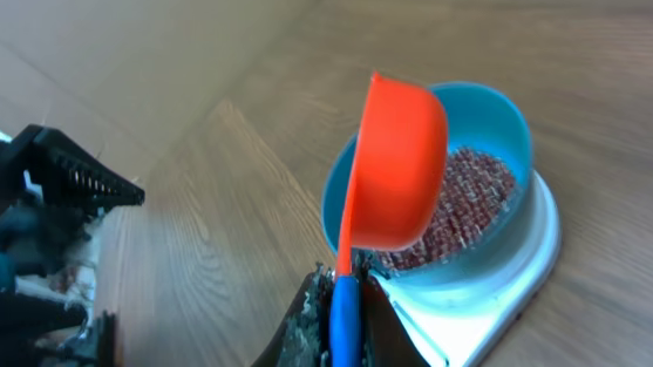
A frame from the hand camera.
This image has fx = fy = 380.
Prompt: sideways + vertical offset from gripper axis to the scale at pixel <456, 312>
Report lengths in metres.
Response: The gripper should go 0.076 m right and 0.153 m down.

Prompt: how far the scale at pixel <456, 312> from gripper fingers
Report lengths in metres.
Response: The gap is 0.219 m.

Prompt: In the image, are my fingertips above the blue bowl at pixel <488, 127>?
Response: No.

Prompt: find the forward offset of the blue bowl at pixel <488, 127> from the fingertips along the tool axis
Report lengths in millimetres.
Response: 222 mm forward.

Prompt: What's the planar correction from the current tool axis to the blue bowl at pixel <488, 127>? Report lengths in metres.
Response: Shift 0.109 m right and 0.038 m down.

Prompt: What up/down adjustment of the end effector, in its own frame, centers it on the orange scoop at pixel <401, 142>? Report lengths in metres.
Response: Shift 0.028 m up.

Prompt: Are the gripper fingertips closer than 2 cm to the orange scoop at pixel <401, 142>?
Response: no

